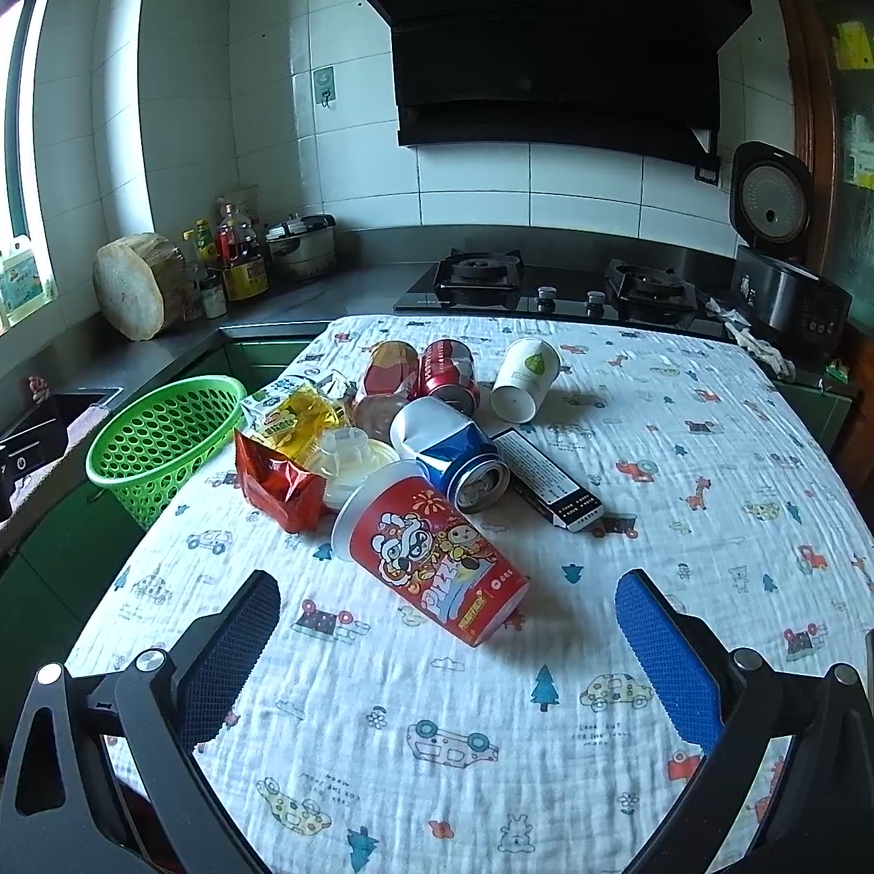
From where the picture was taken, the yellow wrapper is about 37.5 cm away.
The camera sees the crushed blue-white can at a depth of 33.3 cm.
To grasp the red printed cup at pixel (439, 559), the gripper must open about 6.5 cm.
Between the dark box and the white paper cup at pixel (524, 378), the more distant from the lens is the white paper cup.
